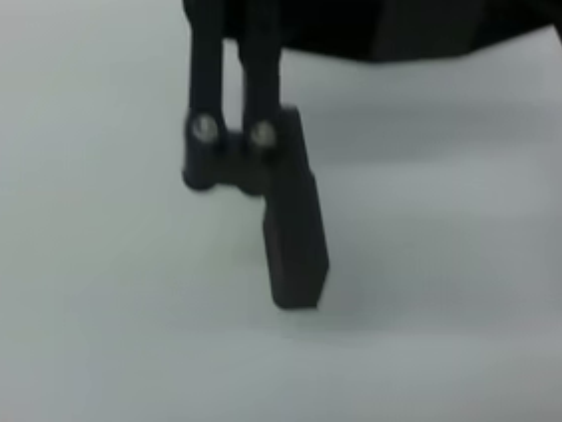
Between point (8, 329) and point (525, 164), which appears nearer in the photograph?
point (8, 329)

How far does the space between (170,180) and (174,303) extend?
4.7cm

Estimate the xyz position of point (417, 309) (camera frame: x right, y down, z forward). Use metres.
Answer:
(0.034, 0.024, 0.298)

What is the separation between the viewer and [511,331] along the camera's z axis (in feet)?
0.959

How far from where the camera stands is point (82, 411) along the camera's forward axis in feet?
0.910

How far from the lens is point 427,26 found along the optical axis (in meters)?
0.236

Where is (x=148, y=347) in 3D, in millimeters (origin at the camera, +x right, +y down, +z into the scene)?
(-32, 33, 291)

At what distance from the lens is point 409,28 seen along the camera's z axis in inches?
9.26

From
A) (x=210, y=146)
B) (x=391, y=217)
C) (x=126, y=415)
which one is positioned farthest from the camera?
(x=391, y=217)

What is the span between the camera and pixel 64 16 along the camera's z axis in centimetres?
39.8

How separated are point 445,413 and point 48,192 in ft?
0.420

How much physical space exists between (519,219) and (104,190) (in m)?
0.113

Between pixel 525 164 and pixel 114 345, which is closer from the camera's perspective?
pixel 114 345

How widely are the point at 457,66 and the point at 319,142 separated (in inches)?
2.16

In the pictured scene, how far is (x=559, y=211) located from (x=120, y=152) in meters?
0.123

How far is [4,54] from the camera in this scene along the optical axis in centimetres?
38.2

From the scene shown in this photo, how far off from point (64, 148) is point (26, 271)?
0.164 ft

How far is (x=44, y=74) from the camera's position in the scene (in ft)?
1.228

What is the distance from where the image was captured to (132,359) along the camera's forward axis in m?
0.288

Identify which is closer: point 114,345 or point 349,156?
point 114,345

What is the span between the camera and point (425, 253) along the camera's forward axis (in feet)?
1.025

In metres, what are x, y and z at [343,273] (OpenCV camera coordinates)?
(0.016, 0.016, 0.308)

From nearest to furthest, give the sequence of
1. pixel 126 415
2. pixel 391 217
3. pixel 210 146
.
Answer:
pixel 210 146 < pixel 126 415 < pixel 391 217
